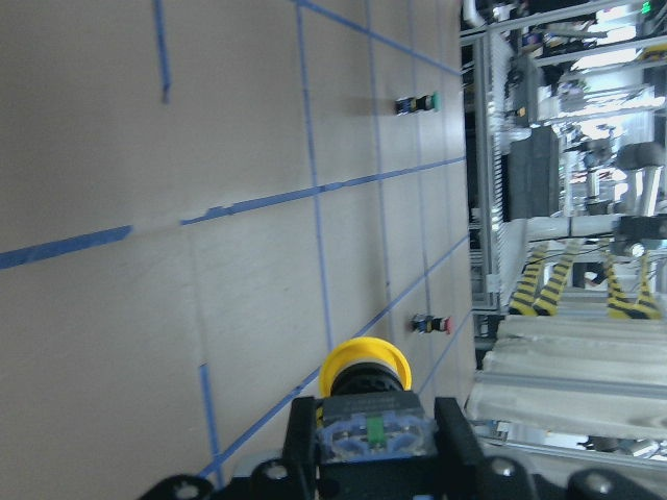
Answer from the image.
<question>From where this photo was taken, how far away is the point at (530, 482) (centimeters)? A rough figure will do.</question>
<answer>11</answer>
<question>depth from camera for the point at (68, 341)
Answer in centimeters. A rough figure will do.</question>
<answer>34</answer>
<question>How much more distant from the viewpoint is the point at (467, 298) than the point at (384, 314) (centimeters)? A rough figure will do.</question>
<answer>63</answer>
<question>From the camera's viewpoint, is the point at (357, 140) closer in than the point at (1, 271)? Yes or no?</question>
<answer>No</answer>
